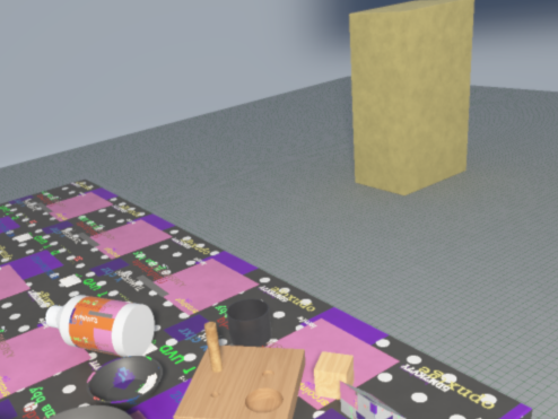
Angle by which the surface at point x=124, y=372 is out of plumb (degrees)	41
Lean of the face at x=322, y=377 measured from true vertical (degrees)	1
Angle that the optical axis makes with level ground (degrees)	21
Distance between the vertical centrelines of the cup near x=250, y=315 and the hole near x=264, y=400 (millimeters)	156
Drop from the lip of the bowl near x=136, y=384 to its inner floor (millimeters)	21
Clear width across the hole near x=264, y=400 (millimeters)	41
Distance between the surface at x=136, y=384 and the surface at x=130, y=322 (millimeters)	78
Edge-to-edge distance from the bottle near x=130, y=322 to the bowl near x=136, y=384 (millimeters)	7
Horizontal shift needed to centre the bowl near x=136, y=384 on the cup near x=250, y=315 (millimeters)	176
